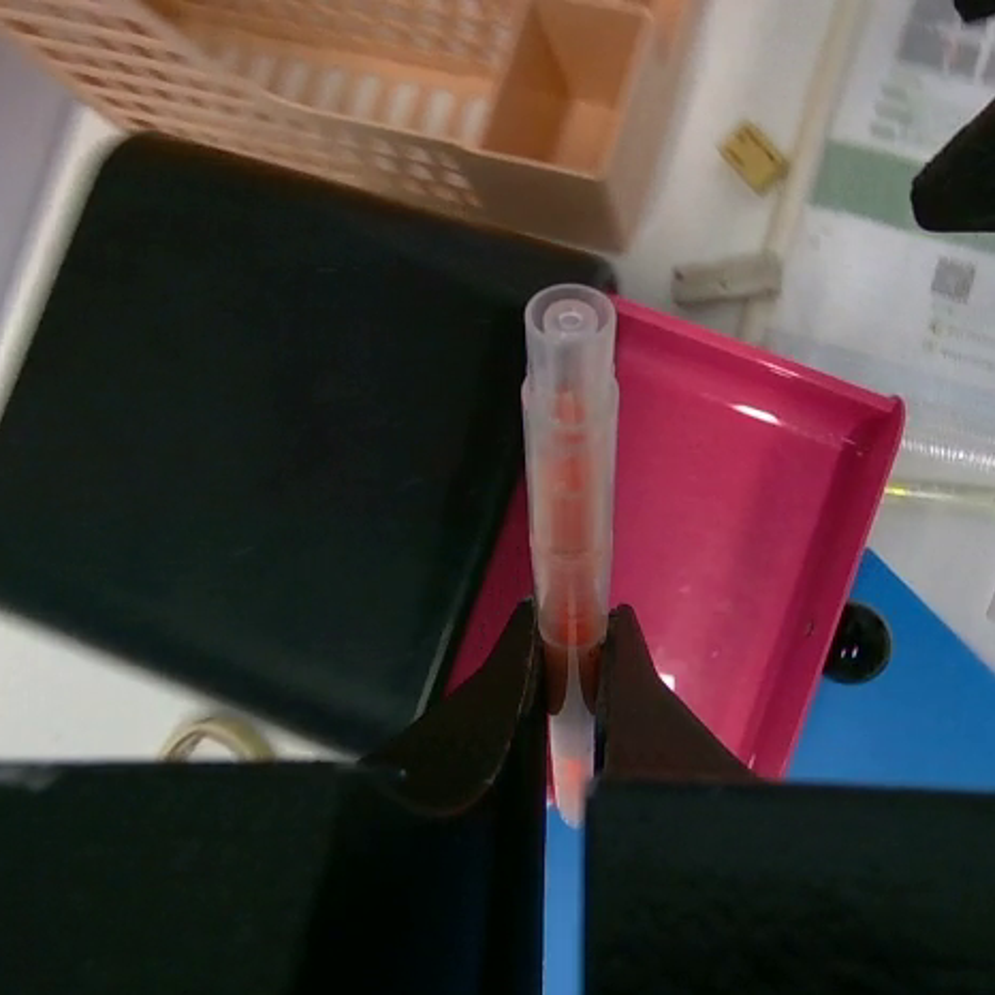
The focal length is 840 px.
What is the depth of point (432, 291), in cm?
27.7
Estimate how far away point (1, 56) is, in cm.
47.6
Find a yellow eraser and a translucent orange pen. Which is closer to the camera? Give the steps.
Yellow eraser: pixel (750, 150), depth ≈ 43.8 cm
Translucent orange pen: pixel (569, 319), depth ≈ 7.6 cm
Comparison: 7.6 < 43.8
Closer to the camera: translucent orange pen
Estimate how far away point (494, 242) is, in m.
0.28
